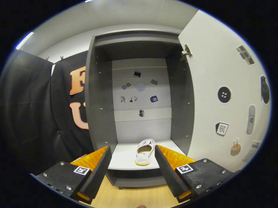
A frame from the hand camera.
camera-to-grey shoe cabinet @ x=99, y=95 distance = 0.33m
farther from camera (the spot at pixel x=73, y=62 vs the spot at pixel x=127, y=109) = the spot at pixel x=73, y=62
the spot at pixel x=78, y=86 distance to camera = 0.73m
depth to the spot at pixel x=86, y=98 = 0.24m
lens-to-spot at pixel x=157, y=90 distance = 0.56m
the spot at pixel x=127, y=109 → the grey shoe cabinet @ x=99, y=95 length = 0.25m
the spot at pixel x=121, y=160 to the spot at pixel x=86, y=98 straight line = 0.32m
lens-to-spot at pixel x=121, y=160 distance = 0.33m
